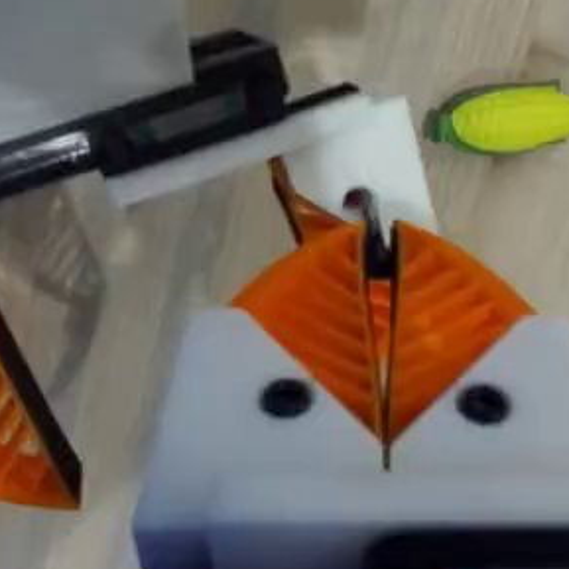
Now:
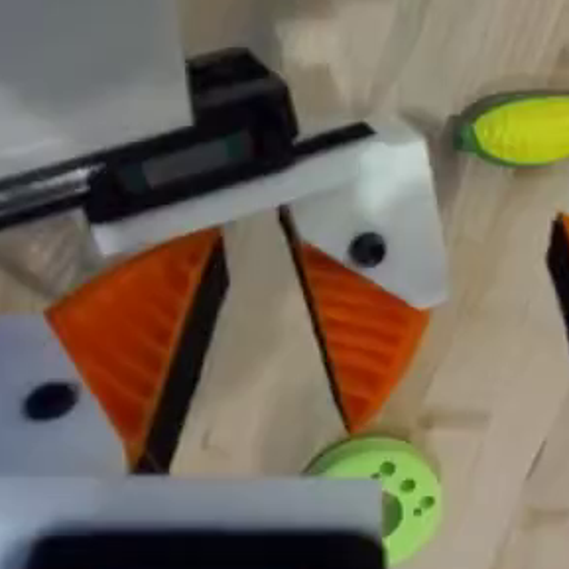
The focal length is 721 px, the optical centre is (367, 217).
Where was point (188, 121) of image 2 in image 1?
[189, 78]
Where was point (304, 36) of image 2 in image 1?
[288, 38]
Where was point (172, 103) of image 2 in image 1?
[174, 61]
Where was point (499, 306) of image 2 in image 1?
hidden
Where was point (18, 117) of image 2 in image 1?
[45, 68]
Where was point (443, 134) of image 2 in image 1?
[424, 128]
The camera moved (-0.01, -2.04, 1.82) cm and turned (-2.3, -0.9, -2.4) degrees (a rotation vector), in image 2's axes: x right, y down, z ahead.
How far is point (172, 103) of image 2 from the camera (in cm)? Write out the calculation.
In image 1: (174, 61)
Lens distortion: small
Without the rotation = (174, 61) rotated by (2.3, 0.9, 2.4) degrees = (192, 23)
Shift in y = 23 − 103 = -80 px
Pixels from centre = 23 − 217 = -194 px
Depth = (focal length × move down − pixels from centre × move ahead) / shift = (721 × (-2.04) − (-194) × 1.82) / (-80) = (-1470.84 − (-353.08)) / (-80) = -1117.76 / (-80) = 14.0 cm
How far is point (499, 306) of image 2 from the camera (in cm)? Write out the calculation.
In image 1: hidden, so can't triangulate
Estimated depth ≈ 42.3 cm
